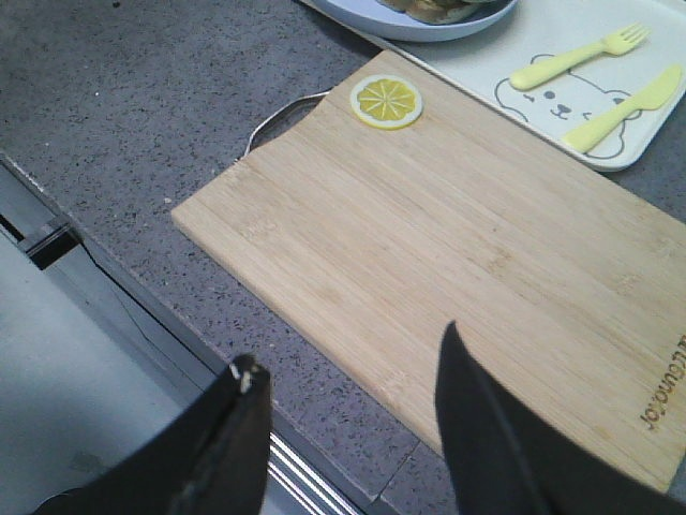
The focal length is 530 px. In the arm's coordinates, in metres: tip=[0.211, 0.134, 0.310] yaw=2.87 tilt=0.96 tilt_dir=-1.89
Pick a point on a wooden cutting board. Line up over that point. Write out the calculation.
Wooden cutting board: pixel (375, 236)
Going straight down, the gripper lands: below the image
Gap right in the image ≈ 0.030 m
Gap up in the image ≈ 0.167 m
Image right, in the arm's axes = (cos(yaw), sin(yaw)) = (cos(2.87), sin(2.87)) = (-0.963, 0.268)
Image up, in the arm's axes = (-sin(yaw), cos(yaw)) = (-0.268, -0.963)
Move = gap right × image right + gap up × image up = 0.030 × (-0.963, 0.268) + 0.167 × (-0.268, -0.963) = (-0.074, -0.153) m
Target = tip + move = (0.211, 0.134) + (-0.074, -0.153) = (0.137, -0.019) m
Length of the move = √((-0.074)² + (-0.153)²) = 0.170 m
Lined up already (within 0.02 m)? 0.170 ≥ 0.02, so no
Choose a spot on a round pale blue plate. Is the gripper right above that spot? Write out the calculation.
Round pale blue plate: pixel (405, 27)
Going straight down, the gripper lands: below the image
Gap right in the image ≈ 0.060 m
Gap up in the image ≈ 0.353 m
Image right, in the arm's axes = (cos(yaw), sin(yaw)) = (cos(2.87), sin(2.87)) = (-0.963, 0.268)
Image up, in the arm's axes = (-sin(yaw), cos(yaw)) = (-0.268, -0.963)
Move = gap right × image right + gap up × image up = 0.060 × (-0.963, 0.268) + 0.353 × (-0.268, -0.963) = (-0.152, -0.324) m
Target = tip + move = (0.211, 0.134) + (-0.152, -0.324) = (0.059, -0.190) m
Length of the move = √((-0.152)² + (-0.324)²) = 0.358 m
Lined up (within 0.02 m)? 0.358 ≥ 0.02, so no
